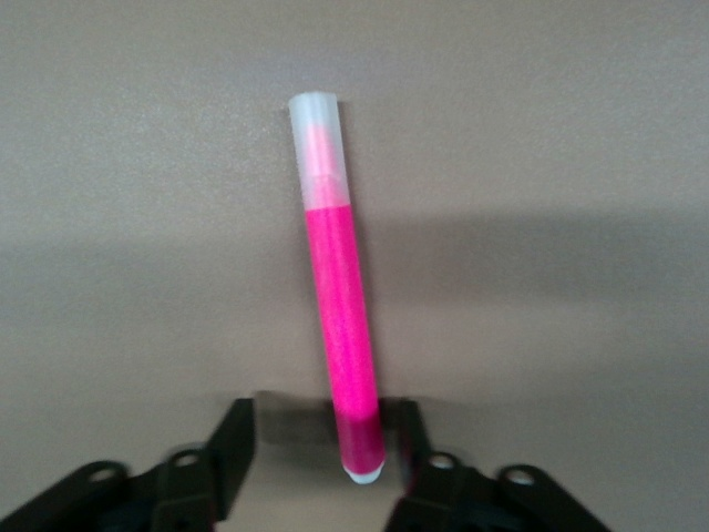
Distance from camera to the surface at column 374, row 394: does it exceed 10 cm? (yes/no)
yes

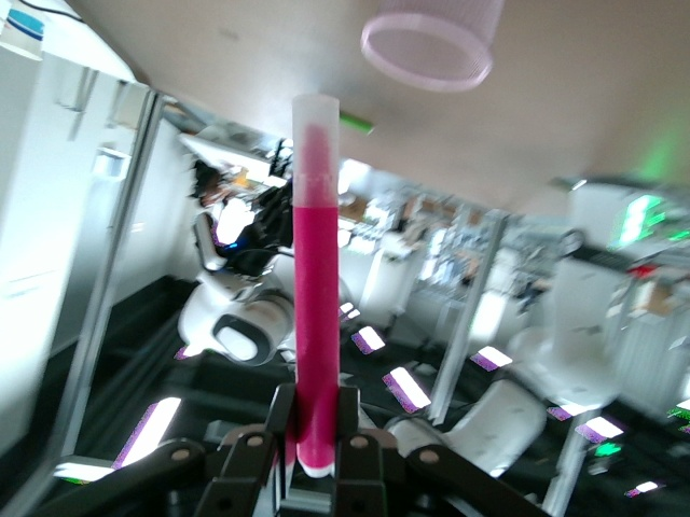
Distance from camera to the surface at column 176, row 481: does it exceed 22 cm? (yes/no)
no

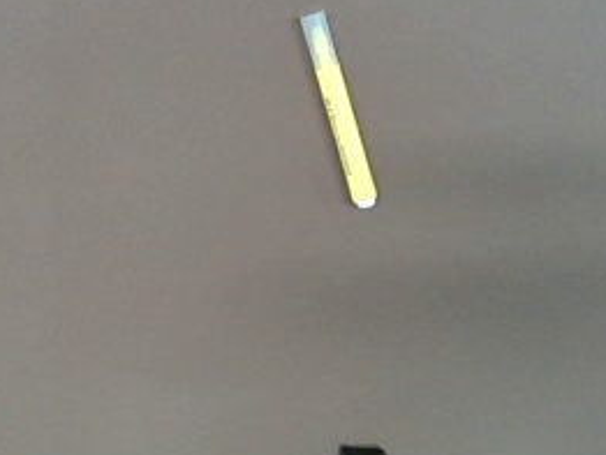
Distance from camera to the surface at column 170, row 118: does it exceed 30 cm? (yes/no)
yes

